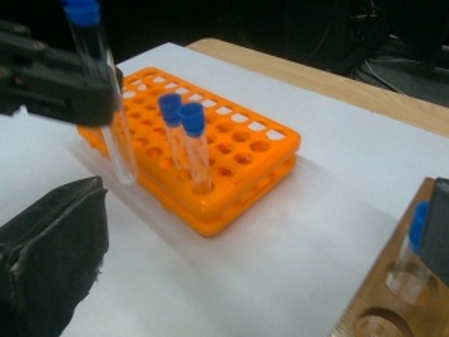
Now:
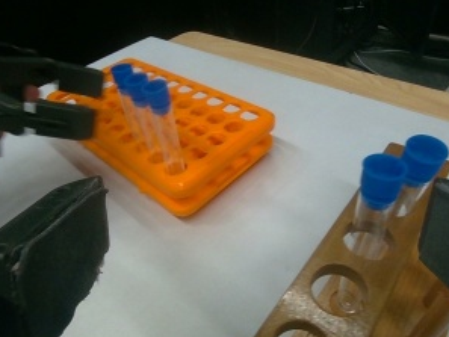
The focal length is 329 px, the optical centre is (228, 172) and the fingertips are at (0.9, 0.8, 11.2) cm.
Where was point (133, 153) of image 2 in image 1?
[158, 167]
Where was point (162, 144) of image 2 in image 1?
[190, 162]
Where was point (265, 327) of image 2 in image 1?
out of view
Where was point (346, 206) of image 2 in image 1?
[387, 244]
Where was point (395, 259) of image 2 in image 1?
[440, 305]
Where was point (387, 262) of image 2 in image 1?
[433, 308]
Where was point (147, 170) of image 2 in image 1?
[172, 186]
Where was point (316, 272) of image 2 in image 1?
[360, 315]
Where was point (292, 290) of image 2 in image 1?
[338, 333]
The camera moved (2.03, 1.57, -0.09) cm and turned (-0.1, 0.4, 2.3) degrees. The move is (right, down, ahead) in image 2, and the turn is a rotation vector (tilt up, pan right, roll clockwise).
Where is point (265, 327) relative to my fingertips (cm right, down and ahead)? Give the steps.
In image 1: out of view, so can't triangulate
Depth by eye ~ 12.6 cm
Right of the camera = (x - centre x) * depth / focal length = (265 - 228) * 12.6 / 329 = 1.4 cm
Down from the camera = (y - centre y) * depth / focal length = (327 - 172) * 12.6 / 329 = 5.9 cm
Offset = (right, down, depth) - fingertips = (1.4, 5.9, 12.6) - (0.9, 0.8, 11.2) = (0.5, 5.1, 1.4) cm
Would closing now pinch that exact spot? no
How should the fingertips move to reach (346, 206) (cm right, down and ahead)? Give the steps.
In image 1: (387, 244)
Lens distortion: small
Without the rotation = (387, 244) rotated by (0.1, -0.4, -2.3) degrees = (387, 237)
Shift in x = 387 - 346 = 41 px
Pixels from centre = 387 - 228 = 159 px
Depth = (focal length * move right - pixels from centre * move ahead) / shift = (329 * 2.03 - 159 * (-0.09)) / 41 = (667.87 - (-14.31)) / 41 = 682.18 / 41 = 16.6 cm
Right of the camera = (x - centre x) * depth / focal length = (346 - 228) * 16.6 / 329 = 6.0 cm
Down from the camera = (y - centre y) * depth / focal length = (206 - 172) * 16.6 / 329 = 1.7 cm
Offset = (right, down, depth) - fingertips = (6.0, 1.7, 16.6) - (0.9, 0.8, 11.2) = (5.1, 0.9, 5.4) cm
Would closing now pinch that exact spot? no
